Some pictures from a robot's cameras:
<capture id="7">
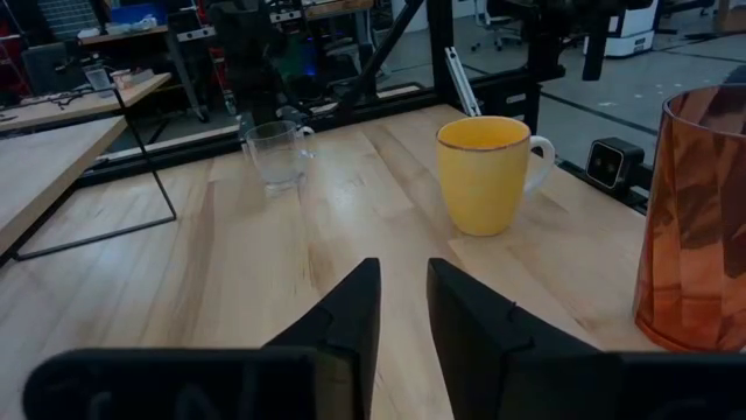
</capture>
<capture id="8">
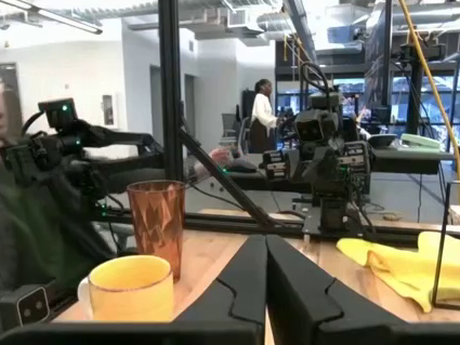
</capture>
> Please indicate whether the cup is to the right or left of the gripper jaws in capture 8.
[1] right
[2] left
[2]
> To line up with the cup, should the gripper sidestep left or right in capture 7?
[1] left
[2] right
[2]
